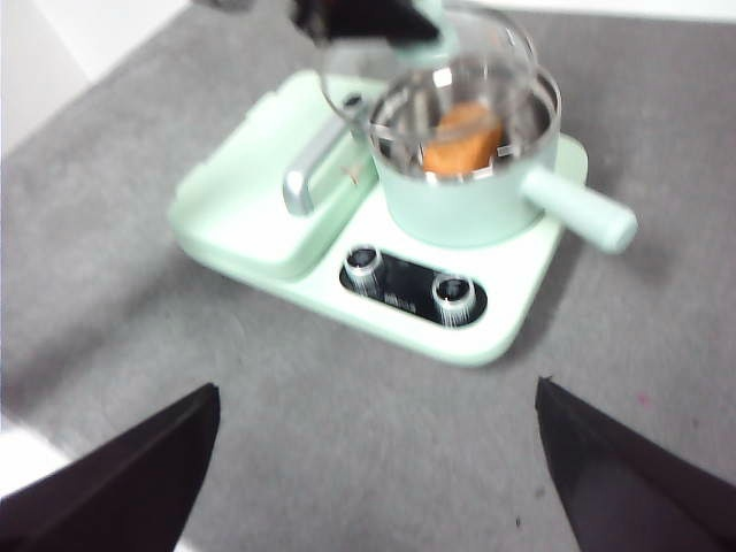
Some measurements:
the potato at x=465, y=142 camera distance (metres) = 0.413
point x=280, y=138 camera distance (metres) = 0.545
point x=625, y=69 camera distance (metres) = 0.631
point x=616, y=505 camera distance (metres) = 0.088
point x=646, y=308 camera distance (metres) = 0.442
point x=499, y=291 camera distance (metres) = 0.418
